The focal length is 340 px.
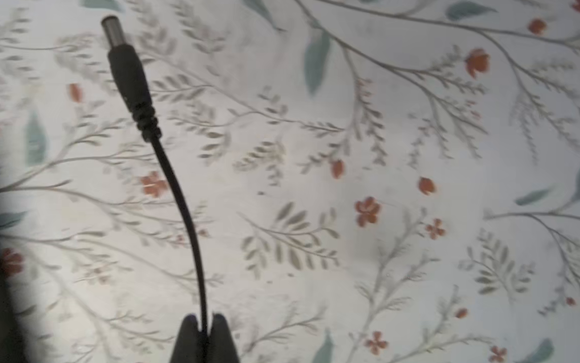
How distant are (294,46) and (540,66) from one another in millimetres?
153

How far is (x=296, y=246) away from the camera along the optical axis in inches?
8.53

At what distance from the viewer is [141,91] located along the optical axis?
0.272ft

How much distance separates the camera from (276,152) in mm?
202

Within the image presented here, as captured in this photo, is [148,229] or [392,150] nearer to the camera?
[148,229]

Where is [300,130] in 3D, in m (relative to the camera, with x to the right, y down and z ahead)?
(0.005, -0.028, 0.204)

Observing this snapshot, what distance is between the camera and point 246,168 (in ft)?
0.648

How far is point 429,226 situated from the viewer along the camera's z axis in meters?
0.241

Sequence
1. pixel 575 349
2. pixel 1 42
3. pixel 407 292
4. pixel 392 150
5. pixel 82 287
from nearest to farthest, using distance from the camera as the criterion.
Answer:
pixel 1 42 → pixel 82 287 → pixel 392 150 → pixel 407 292 → pixel 575 349

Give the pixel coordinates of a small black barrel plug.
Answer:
(129, 68)

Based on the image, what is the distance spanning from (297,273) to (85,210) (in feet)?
0.424

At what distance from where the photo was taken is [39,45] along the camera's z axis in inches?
5.86

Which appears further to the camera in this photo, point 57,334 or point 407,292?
point 407,292

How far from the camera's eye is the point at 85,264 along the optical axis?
0.178 metres

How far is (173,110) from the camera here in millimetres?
178

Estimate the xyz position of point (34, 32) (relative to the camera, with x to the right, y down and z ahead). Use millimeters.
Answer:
(-133, -72, 147)

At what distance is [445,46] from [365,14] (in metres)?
0.053

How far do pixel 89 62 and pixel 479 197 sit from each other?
0.245m
